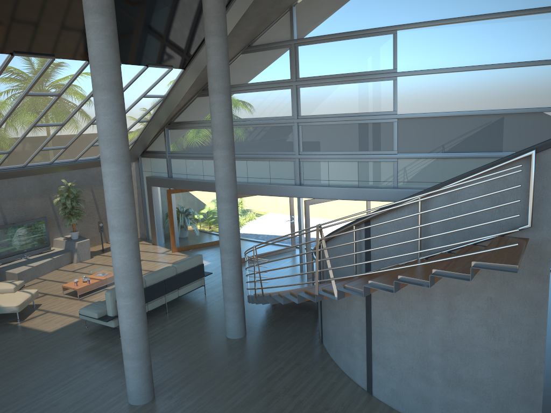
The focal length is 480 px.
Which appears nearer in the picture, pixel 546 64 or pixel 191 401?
pixel 191 401

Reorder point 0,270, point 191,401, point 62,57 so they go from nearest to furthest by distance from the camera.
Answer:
1. point 191,401
2. point 62,57
3. point 0,270

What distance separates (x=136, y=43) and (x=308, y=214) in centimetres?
536

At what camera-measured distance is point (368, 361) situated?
22.1 ft

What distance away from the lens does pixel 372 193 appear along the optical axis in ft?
35.5

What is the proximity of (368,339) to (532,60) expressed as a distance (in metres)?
6.53

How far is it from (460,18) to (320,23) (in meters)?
3.05

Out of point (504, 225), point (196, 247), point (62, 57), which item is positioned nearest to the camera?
point (504, 225)

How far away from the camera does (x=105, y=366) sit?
7.98 meters

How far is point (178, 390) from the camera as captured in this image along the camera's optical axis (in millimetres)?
7162

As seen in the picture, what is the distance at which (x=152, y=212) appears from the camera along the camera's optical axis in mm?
15609

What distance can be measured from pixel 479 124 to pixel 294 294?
6230 millimetres

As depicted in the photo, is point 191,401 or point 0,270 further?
point 0,270

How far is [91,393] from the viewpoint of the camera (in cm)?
719

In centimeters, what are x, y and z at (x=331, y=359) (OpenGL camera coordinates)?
(92, -252, -784)

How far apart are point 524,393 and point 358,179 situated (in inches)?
261

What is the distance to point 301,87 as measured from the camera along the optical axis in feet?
37.9

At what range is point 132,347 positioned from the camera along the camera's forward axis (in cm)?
667

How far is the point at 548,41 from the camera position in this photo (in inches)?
360

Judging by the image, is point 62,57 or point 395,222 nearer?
point 395,222

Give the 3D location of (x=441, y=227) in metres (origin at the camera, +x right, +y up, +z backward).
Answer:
(1.91, -0.24, -5.48)

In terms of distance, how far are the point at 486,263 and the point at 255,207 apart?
9.66 meters

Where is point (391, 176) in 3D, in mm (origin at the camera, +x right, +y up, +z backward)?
(2646, 691, -10840)
